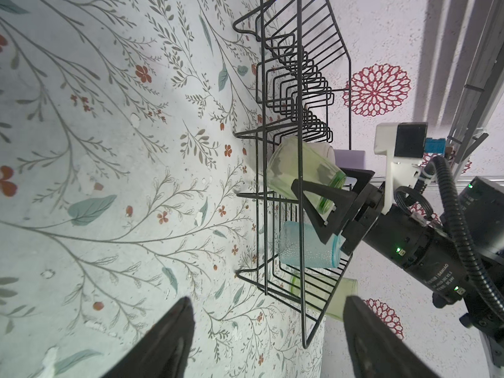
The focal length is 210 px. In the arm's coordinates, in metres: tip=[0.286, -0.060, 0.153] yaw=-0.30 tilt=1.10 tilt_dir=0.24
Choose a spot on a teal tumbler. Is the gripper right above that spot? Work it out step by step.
Teal tumbler: pixel (322, 255)
Spot straight below the gripper: (105, 256)
Error right in the image: about 0.262 m
Error up in the image: about -0.051 m
Image right, in the arm's axes = (cos(yaw), sin(yaw)) = (cos(-0.30), sin(-0.30)) = (0.955, -0.296)
Image up, in the arm's axes = (-sin(yaw), cos(yaw)) = (0.296, 0.955)
Move = error right * image right + error up * image up = 0.262 * (0.955, -0.296) + (-0.051) * (0.296, 0.955) = (0.235, -0.126) m
Target = tip + move = (0.286, -0.060) + (0.235, -0.126) = (0.521, -0.186) m
Length of the move = sqrt(0.235^2 + (-0.126)^2) = 0.267 m
Lined up (within 0.02 m)? 0.267 >= 0.02, so no
